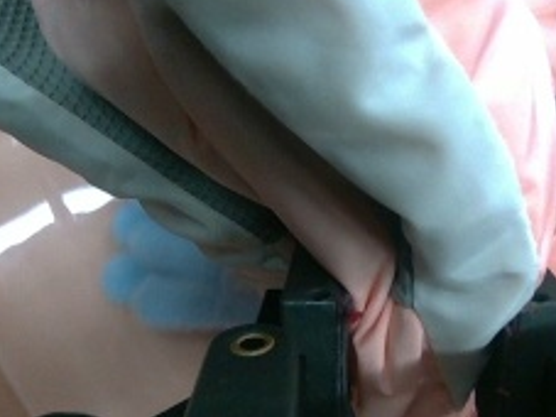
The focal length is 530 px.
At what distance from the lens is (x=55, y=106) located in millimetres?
86

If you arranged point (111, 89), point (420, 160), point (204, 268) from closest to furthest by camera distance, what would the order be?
1. point (420, 160)
2. point (111, 89)
3. point (204, 268)

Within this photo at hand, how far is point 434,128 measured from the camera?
2.39 inches

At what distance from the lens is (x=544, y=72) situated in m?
0.074

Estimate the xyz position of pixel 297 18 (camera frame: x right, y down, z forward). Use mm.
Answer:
(2, -20, 57)

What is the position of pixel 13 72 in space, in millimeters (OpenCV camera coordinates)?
(-38, -20, 85)

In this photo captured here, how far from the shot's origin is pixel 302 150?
0.076 metres

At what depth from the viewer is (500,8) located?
0.225ft

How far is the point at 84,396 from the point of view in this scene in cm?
18.9

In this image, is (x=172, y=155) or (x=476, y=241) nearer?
(x=476, y=241)

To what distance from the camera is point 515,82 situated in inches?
2.76

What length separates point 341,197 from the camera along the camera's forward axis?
7.8cm

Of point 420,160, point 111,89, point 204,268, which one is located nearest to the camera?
point 420,160

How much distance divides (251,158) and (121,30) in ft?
0.081

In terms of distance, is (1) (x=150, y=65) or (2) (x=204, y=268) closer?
(1) (x=150, y=65)

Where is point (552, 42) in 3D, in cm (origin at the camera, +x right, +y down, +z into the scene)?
(5.0, -3.0, 9.3)

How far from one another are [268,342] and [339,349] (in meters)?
0.011

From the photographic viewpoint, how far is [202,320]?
20.2 centimetres

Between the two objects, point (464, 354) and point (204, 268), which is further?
point (204, 268)

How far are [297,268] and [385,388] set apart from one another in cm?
2.5

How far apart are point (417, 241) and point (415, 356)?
23 mm

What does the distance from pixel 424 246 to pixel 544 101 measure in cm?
2.8
